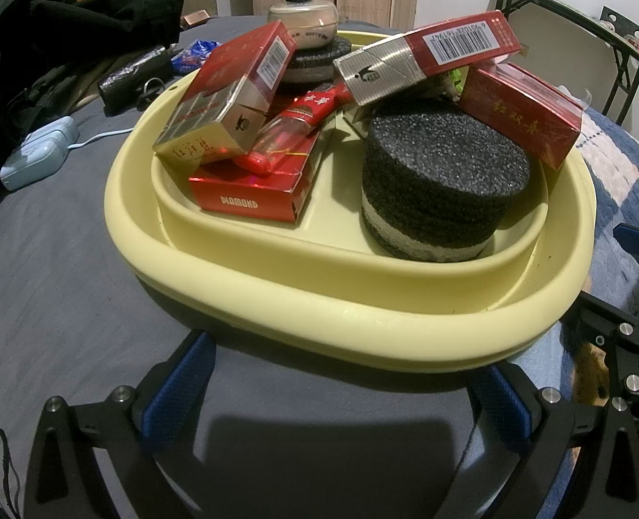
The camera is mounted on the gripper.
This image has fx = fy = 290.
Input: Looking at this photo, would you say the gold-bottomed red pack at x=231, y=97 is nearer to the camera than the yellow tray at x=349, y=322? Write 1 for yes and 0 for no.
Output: 0
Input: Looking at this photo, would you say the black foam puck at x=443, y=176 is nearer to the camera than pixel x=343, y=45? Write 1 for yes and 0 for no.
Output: 1
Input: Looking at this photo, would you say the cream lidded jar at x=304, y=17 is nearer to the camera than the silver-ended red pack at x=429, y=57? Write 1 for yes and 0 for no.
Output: 0
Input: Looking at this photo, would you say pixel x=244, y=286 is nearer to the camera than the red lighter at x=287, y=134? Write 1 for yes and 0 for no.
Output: 1
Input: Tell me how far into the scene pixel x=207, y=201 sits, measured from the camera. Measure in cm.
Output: Roughly 13.5 cm from the viewpoint.
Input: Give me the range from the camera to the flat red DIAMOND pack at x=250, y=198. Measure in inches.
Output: I'd say 4.9 in.
